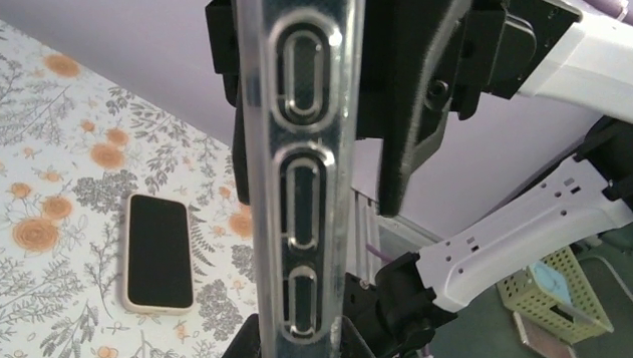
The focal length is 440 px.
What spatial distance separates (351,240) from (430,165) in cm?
20.4

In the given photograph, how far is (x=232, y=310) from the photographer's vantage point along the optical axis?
0.495 metres

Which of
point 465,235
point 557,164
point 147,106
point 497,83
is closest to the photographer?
point 497,83

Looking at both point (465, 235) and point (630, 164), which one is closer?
point (630, 164)

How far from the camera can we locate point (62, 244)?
1.396 feet

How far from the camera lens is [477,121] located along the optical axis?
0.724 metres

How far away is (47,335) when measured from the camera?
1.192 ft

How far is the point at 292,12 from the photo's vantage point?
0.043 m

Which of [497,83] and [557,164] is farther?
[557,164]

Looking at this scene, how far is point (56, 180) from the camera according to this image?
46.9 cm

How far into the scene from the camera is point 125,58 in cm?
67.7

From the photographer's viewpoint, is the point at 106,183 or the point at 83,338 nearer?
the point at 83,338

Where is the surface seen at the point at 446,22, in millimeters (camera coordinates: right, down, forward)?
(32, -39, 109)

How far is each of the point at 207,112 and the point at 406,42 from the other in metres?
0.666

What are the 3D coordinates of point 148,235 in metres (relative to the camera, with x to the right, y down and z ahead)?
(-0.190, 0.063, 0.480)

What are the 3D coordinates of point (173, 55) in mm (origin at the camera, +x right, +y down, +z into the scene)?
(-227, -195, 673)

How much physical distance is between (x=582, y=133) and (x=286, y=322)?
2.629 feet

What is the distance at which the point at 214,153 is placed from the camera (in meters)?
0.660

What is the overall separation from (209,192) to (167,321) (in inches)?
8.17

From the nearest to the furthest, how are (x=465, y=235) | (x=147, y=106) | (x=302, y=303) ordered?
(x=302, y=303)
(x=465, y=235)
(x=147, y=106)

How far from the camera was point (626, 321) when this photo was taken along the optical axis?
0.897 metres

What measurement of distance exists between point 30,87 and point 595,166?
25.10 inches

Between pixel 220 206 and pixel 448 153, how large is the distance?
1.336 feet
